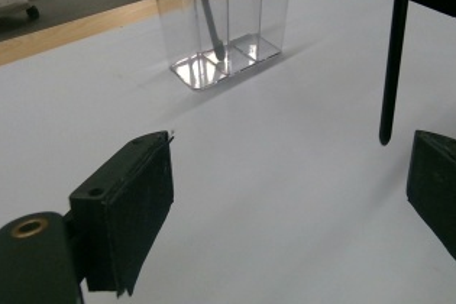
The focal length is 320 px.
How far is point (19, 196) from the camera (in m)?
0.24
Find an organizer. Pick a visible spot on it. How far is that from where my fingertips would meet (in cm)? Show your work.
Where the fingertips would meet: pixel (284, 151), depth ≈ 11.4 cm
Organizer: pixel (255, 12), depth ≈ 31.4 cm
Ahead = object depth - fingertip depth = 31.4 - 11.4 = 20.0 cm
Right of the fingertips ≈ -1.2 cm
Down from the fingertips ≈ -12.6 cm
Distance = √(ahead² + right² + down²) = √(20.0² + (-1.2)² + (-12.6)²) = 23.7 cm
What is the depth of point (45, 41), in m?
0.41
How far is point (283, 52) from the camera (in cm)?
38.5
